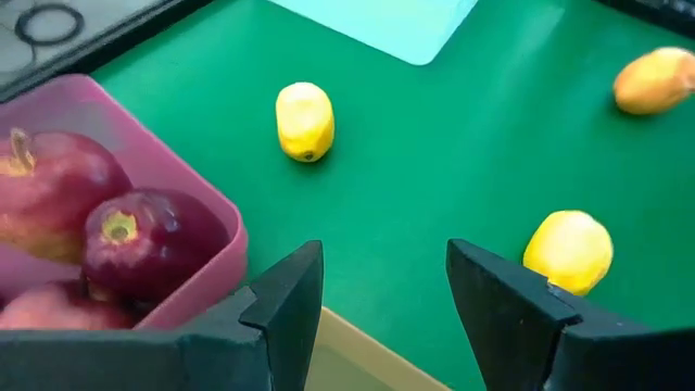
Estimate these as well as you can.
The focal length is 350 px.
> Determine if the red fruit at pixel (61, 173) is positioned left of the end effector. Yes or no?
Yes.
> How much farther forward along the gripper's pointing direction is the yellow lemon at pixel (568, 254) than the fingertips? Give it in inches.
4 inches.
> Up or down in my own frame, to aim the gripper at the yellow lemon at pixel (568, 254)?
Down.
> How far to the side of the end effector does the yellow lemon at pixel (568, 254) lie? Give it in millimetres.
132 millimetres to the right.
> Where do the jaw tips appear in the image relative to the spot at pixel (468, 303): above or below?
Above.
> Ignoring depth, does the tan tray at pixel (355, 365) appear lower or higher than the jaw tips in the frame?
Lower.
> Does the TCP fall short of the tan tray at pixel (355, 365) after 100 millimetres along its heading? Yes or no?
No.
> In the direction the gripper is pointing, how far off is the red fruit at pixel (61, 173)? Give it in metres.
0.09 metres.
